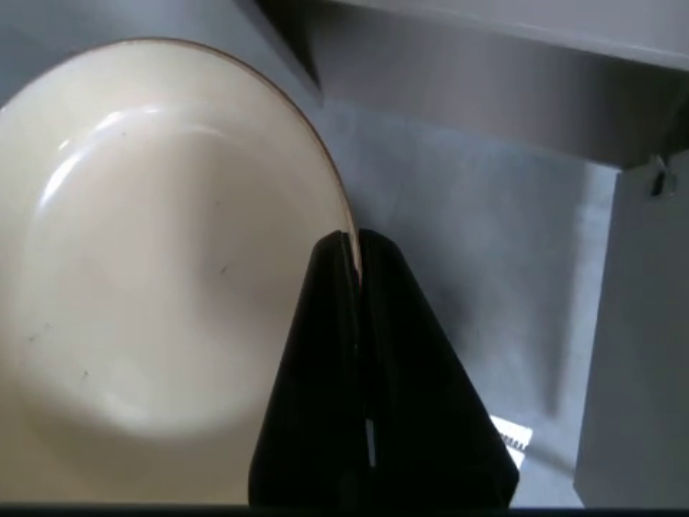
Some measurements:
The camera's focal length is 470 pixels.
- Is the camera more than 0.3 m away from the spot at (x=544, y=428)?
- Yes
